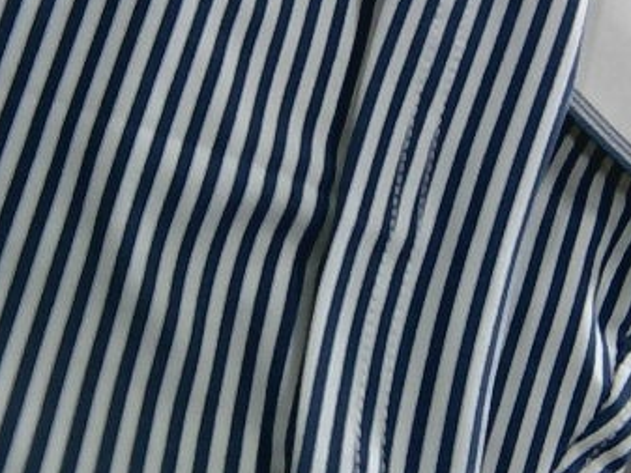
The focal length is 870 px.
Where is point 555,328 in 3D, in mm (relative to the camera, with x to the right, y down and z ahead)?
(55, 21, 203)

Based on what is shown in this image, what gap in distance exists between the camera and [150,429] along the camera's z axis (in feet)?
0.567

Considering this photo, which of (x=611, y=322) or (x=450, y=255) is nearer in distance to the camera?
(x=450, y=255)

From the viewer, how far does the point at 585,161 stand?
21.5cm

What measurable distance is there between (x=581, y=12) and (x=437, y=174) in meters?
0.053

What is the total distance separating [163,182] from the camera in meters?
0.178

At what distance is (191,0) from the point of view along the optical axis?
186 mm

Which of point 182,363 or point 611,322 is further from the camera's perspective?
point 611,322

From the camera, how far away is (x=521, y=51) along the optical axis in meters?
0.198

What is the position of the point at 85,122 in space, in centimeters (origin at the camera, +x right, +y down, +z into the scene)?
(-4.7, -2.4, 17.6)

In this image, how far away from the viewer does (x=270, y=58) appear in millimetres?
193

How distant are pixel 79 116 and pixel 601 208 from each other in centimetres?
12.4

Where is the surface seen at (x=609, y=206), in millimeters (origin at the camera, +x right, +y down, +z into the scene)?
(71, -7, 213)

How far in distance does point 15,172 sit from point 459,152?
0.094m

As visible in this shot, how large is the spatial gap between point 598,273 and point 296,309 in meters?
0.076

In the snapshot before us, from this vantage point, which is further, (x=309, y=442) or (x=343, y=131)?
(x=343, y=131)

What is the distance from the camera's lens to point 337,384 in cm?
17.8

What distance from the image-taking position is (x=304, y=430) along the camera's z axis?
175 millimetres

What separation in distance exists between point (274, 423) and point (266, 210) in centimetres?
4.5

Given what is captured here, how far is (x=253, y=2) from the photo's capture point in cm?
19.3
